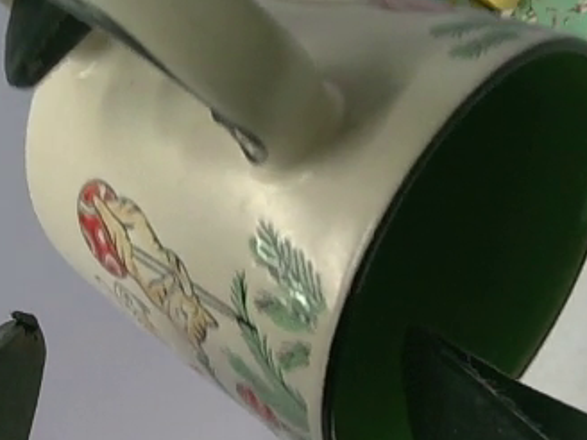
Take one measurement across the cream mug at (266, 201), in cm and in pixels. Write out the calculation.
Real span: about 14.3 cm
Edge pixels: (28, 128), (568, 294)
Apparent span = sqrt((568 - 28)^2 + (294 - 128)^2) = 565 px
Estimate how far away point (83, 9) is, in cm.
9.4
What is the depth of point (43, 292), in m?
0.639
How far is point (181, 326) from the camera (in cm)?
14.9
